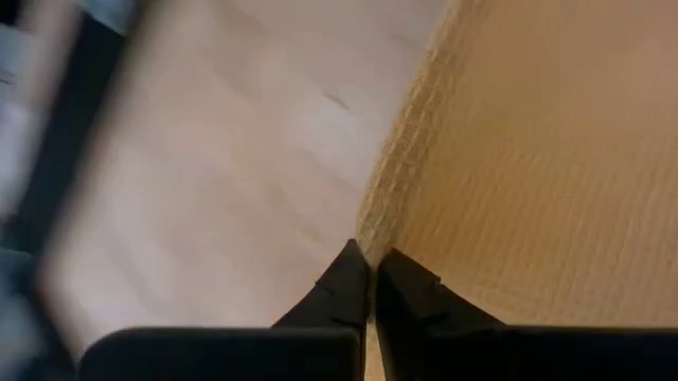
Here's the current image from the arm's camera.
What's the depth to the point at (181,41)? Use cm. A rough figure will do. Looks like 24 centimetres.
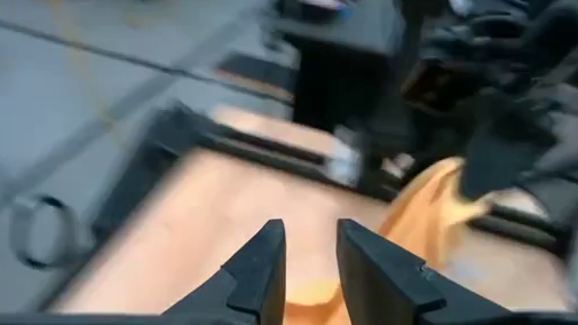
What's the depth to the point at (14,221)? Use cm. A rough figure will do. Looks like 159 centimetres.
